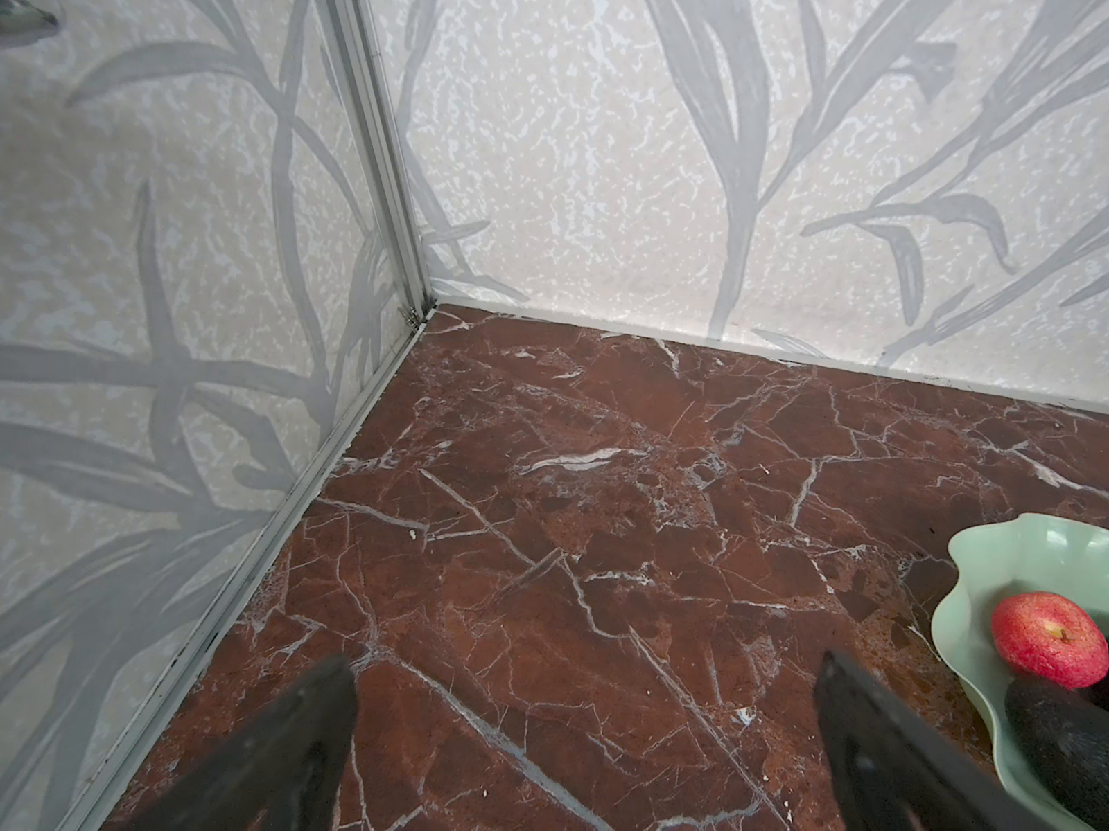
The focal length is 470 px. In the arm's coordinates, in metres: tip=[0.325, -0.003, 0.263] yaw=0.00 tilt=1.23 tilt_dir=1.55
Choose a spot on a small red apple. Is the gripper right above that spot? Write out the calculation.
Small red apple: pixel (1051, 642)
Going straight down, the gripper lands at: (558, 819)
Offset right in the image ≈ 0.319 m
Offset up in the image ≈ 0.076 m
Image right, in the arm's axes = (cos(yaw), sin(yaw)) = (cos(0.00), sin(0.00)) = (1.000, 0.000)
Image up, in the arm's axes = (-sin(yaw), cos(yaw)) = (0.000, 1.000)
Move = offset right · image right + offset up · image up = 0.319 · (1.000, 0.000) + 0.076 · (0.000, 1.000) = (0.319, 0.076) m
New position = tip + move = (0.325, -0.003) + (0.319, 0.076) = (0.644, 0.073) m
Distance to move = √(0.319² + 0.076²) = 0.328 m
Lined up (within 0.02 m)? 0.328 ≥ 0.02, so no
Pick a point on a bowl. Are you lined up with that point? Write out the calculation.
Bowl: pixel (1037, 552)
Going straight down, the gripper lands at: (558, 819)
Offset right in the image ≈ 0.355 m
Offset up in the image ≈ 0.138 m
Image right, in the arm's axes = (cos(yaw), sin(yaw)) = (cos(0.00), sin(0.00)) = (1.000, 0.000)
Image up, in the arm's axes = (-sin(yaw), cos(yaw)) = (0.000, 1.000)
Move = offset right · image right + offset up · image up = 0.355 · (1.000, 0.000) + 0.138 · (0.000, 1.000) = (0.355, 0.138) m
New position = tip + move = (0.325, -0.003) + (0.355, 0.138) = (0.680, 0.135) m
Distance to move = √(0.355² + 0.138²) = 0.381 m
Lined up (within 0.02 m)? 0.381 ≥ 0.02, so no
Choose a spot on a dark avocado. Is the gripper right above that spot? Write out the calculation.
Dark avocado: pixel (1107, 771)
Going straight down, the gripper lands at: (558, 819)
Offset right in the image ≈ 0.307 m
Offset up in the image ≈ 0.012 m
Image right, in the arm's axes = (cos(yaw), sin(yaw)) = (cos(0.00), sin(0.00)) = (1.000, 0.000)
Image up, in the arm's axes = (-sin(yaw), cos(yaw)) = (0.000, 1.000)
Move = offset right · image right + offset up · image up = 0.307 · (1.000, 0.000) + 0.012 · (0.000, 1.000) = (0.307, 0.012) m
New position = tip + move = (0.325, -0.003) + (0.307, 0.012) = (0.632, 0.009) m
Distance to move = √(0.307² + 0.012²) = 0.307 m
Lined up (within 0.02 m)? 0.307 ≥ 0.02, so no
